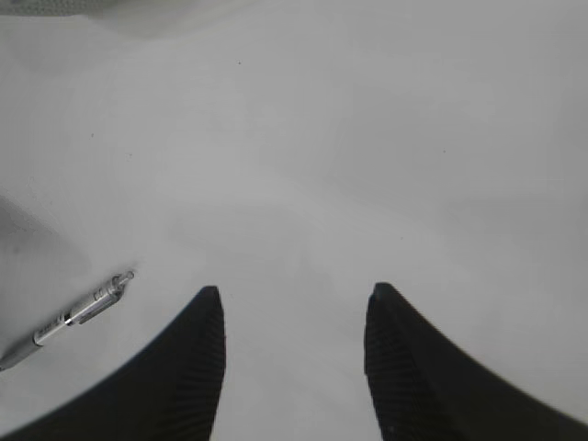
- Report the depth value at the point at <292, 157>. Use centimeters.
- 28.6 cm
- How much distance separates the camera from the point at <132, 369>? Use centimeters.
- 7.9 cm
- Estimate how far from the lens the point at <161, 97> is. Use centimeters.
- 29.2 cm
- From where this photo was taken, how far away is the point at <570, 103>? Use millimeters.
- 253 mm
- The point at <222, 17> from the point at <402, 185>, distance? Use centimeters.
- 15.0 cm
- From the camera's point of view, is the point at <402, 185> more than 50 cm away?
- nope
